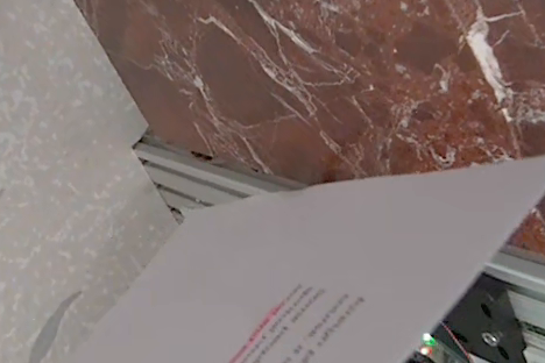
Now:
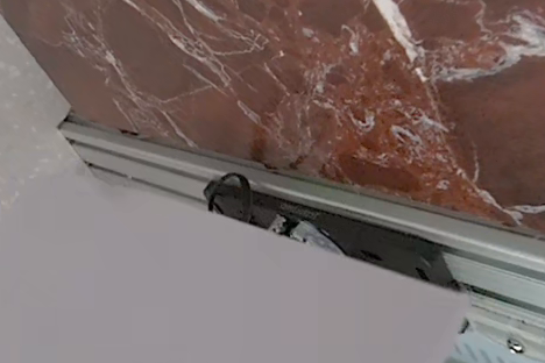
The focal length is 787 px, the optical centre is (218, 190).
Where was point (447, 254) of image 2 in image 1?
[512, 292]
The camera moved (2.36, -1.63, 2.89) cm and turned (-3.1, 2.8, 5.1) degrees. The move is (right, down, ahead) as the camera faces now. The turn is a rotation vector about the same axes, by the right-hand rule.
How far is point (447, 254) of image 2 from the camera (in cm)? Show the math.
Match in image 1: (512, 292)
Lens distortion: small, but non-square pixels can throw off triangulation
Depth ≈ 41.8 cm
